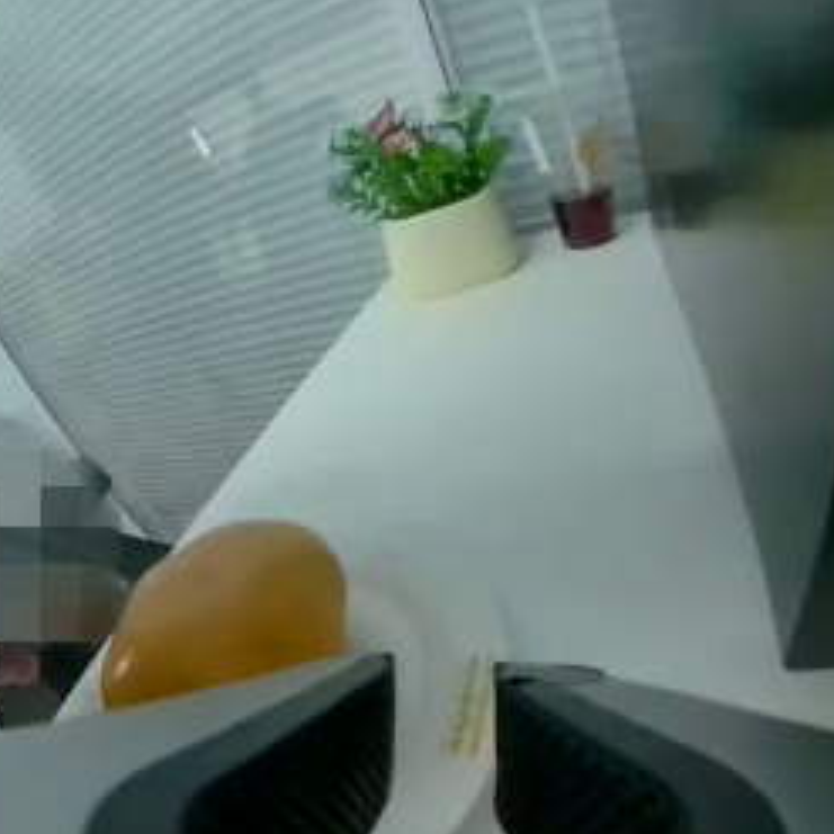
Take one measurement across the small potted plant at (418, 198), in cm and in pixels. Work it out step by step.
Actual size: about 13.3 cm
Opposite edges: (352, 209), (492, 186)
Size in pixels = sqrt((492 - 352)^2 + (209 - 186)^2) = 142 px
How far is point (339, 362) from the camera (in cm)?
40.6
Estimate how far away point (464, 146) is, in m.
0.415
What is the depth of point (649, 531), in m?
0.176
